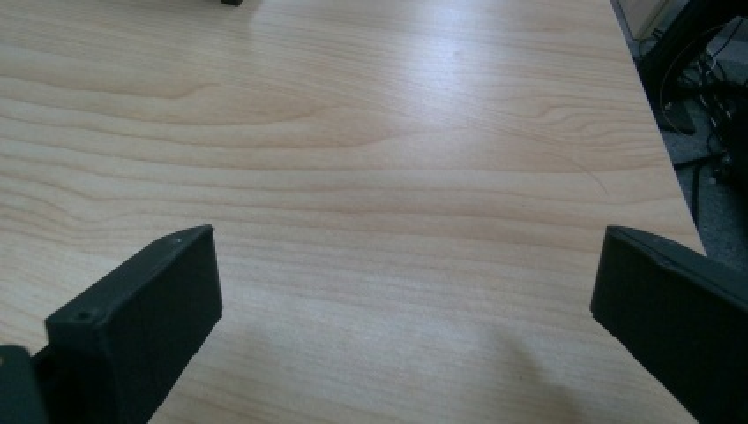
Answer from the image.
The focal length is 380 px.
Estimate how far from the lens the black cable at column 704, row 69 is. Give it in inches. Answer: It's roughly 50.3 inches from the lens.
